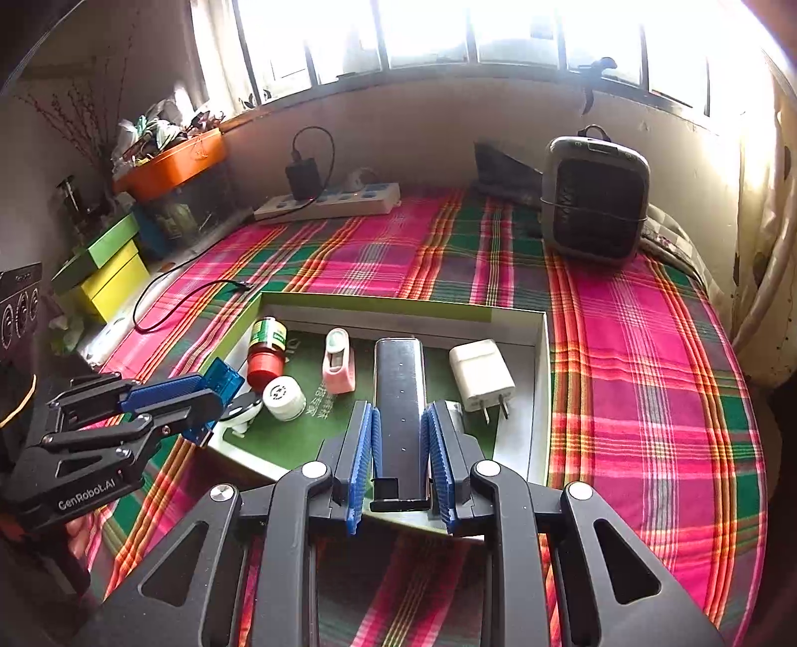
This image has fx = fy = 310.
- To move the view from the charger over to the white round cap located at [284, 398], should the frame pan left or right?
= left
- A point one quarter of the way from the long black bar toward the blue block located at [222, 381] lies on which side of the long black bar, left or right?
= left
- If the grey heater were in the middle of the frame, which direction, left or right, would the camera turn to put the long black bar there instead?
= left
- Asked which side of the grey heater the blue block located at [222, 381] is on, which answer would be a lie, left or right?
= right
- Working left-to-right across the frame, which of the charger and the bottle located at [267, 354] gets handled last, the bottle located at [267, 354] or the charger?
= the charger
